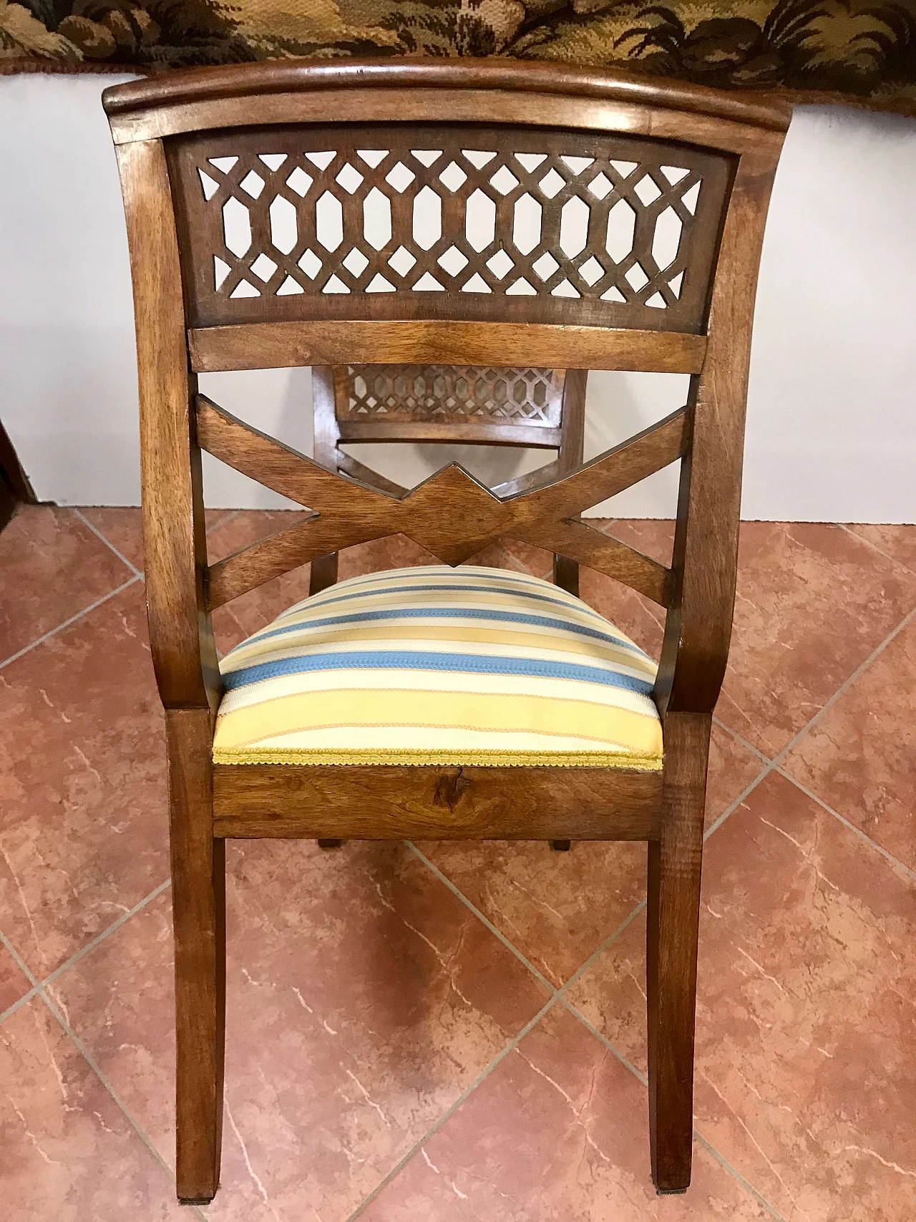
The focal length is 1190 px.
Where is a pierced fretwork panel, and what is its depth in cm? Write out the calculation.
Location: (449, 226)
Edge pixels: (181, 216), (718, 231)
Size in pixels = sqrt((718 - 181)**2 + (231 - 216)**2) = 537 px
Actual size ~ 38.3 cm
Distance from the camera = focal length * actual size / size in pixels = 1190 * 38.3 / 537 = 84.9 cm
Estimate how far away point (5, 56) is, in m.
1.250
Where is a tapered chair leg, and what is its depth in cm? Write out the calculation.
Location: (195, 958)
Edge pixels: (192, 713), (203, 1200)
Size in pixels = sqrt((203 - 192)**2 + (1200 - 713)**2) = 487 px
Actual size ~ 41.4 cm
Distance from the camera = focal length * actual size / size in pixels = 1190 * 41.4 / 487 = 101.2 cm
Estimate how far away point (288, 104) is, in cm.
78.0
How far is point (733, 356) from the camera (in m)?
0.855
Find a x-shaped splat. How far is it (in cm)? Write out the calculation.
Location: (435, 508)
Edge pixels: (200, 446), (673, 461)
Size in pixels = sqrt((673 - 200)**2 + (461 - 446)**2) = 473 px
Actual size ~ 35.8 cm
Distance from the camera = focal length * actual size / size in pixels = 1190 * 35.8 / 473 = 90.1 cm
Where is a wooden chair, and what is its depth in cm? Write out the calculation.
Location: (437, 316)
Edge pixels: (207, 1198), (446, 69)
Size in pixels = sqrt((446 - 207)**2 + (1198 - 69)**2) = 1154 px
Actual size ~ 83.7 cm
Distance from the camera = focal length * actual size / size in pixels = 1190 * 83.7 / 1154 = 86.3 cm
